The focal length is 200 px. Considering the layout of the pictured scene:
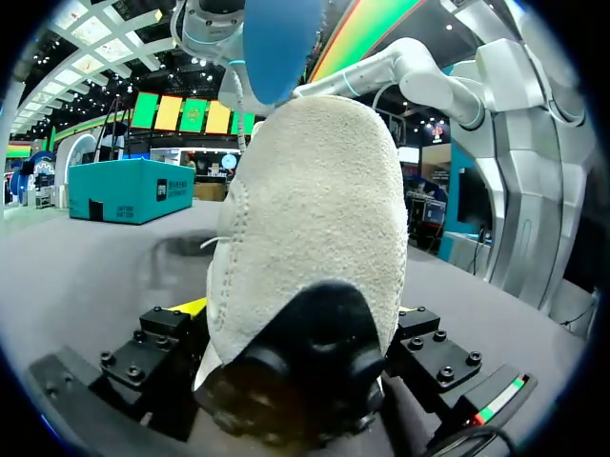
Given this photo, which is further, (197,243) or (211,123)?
(211,123)

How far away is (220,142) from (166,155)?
1.517 m

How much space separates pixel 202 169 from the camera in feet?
13.714

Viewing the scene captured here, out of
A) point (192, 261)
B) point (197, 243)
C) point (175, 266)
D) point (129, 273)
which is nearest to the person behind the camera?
point (129, 273)

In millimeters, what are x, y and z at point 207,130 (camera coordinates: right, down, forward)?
(-2310, -2468, 4338)

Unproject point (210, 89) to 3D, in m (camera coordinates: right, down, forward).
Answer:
(-2.366, -3.738, 4.099)

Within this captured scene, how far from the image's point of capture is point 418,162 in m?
3.907

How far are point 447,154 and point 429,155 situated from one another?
20.13 inches

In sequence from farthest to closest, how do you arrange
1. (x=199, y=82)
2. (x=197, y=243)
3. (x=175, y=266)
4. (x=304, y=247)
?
1. (x=199, y=82)
2. (x=197, y=243)
3. (x=175, y=266)
4. (x=304, y=247)

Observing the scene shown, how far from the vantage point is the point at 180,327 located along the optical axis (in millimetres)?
61

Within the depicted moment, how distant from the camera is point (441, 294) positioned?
18.6cm

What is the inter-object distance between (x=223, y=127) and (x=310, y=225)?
5.435 meters

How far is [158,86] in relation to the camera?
352.5 centimetres

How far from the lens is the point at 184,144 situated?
4.224 m

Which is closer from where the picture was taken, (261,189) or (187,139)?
(261,189)

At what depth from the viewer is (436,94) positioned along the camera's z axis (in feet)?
1.061

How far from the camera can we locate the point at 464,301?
164 mm

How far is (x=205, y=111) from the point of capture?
422.1cm

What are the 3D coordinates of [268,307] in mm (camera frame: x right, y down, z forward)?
(-8, 22, 52)

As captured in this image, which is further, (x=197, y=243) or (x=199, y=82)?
(x=199, y=82)

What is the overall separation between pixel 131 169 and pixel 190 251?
0.849ft

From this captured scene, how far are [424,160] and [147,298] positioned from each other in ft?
16.184

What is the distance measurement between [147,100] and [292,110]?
21.102 ft
